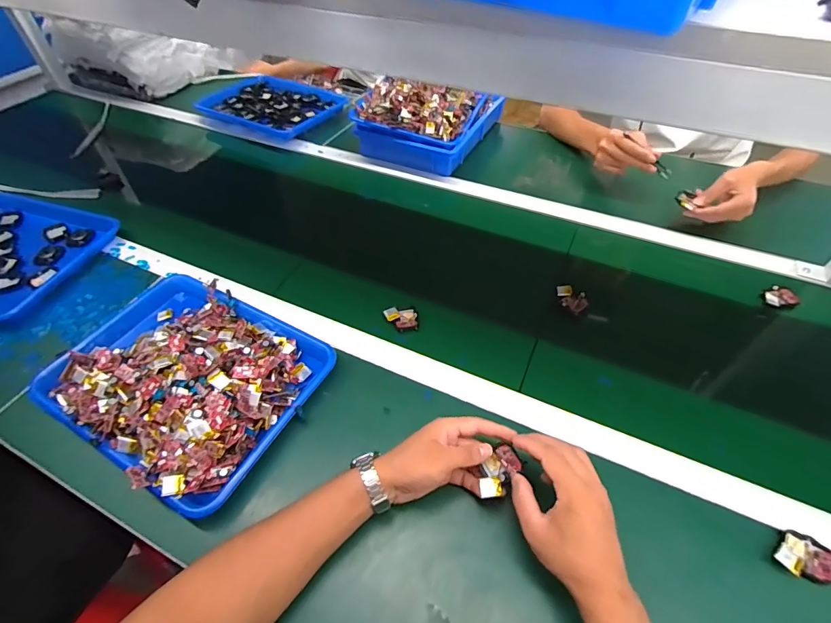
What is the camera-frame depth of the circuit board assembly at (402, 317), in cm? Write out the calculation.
Opposite edges: (382, 314), (418, 314)
Real span parallel to the image plane ≈ 5.4 cm
Span in the image = 418 - 382 = 36 px
Focal length ≈ 420 px
Distance = focal length * real span / span in the image = 420 * 5.4 / 36 = 63.0 cm
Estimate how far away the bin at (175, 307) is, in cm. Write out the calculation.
Opposite edges: (253, 306), (122, 470)
Real span parallel to the image plane ≈ 28.1 cm
Span in the image = sqrt((253 - 122)^2 + (470 - 306)^2) = 210 px
Distance = focal length * real span / span in the image = 420 * 28.1 / 210 = 56.2 cm
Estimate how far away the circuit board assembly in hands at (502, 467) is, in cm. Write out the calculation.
Opposite edges: (513, 447), (480, 498)
Real span parallel to the image plane ≈ 6.3 cm
Span in the image = sqrt((513 - 480)^2 + (498 - 447)^2) = 61 px
Distance = focal length * real span / span in the image = 420 * 6.3 / 61 = 43.4 cm
